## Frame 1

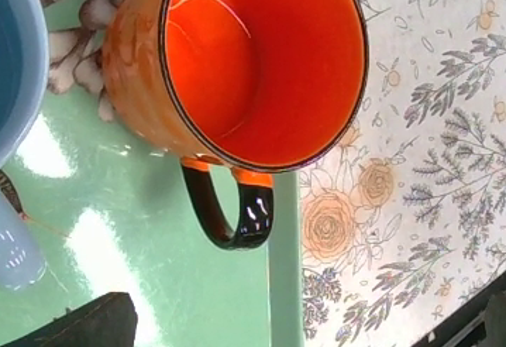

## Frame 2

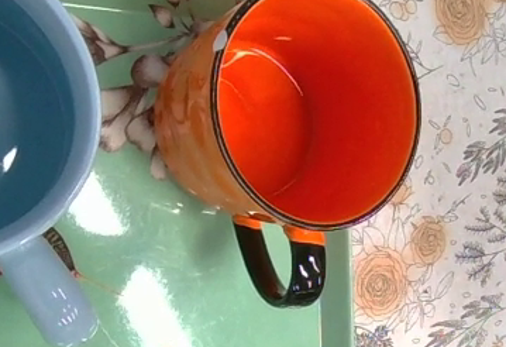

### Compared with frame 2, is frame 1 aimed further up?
no

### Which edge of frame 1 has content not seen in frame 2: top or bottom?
bottom

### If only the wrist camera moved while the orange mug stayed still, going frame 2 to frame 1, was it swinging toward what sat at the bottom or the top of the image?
the bottom

